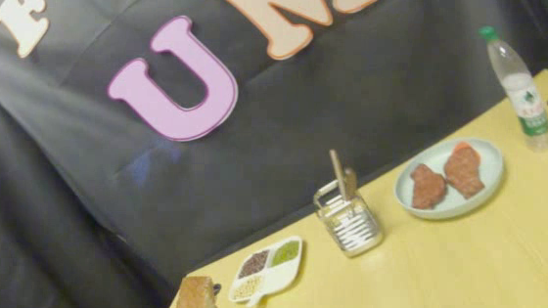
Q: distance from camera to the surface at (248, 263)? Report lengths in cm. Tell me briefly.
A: Depth: 68.9 cm.
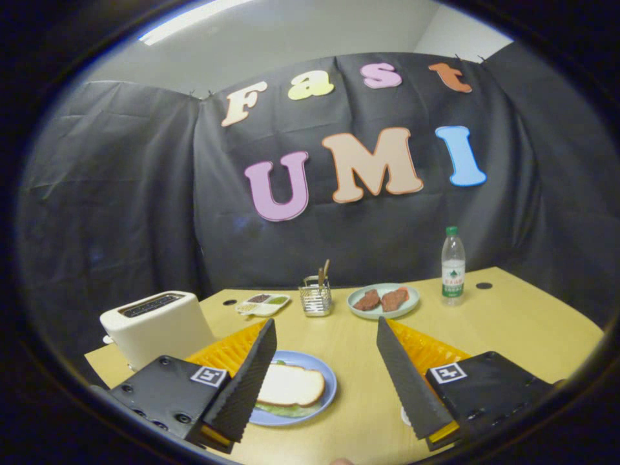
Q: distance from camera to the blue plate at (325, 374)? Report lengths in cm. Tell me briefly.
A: Depth: 26.5 cm.
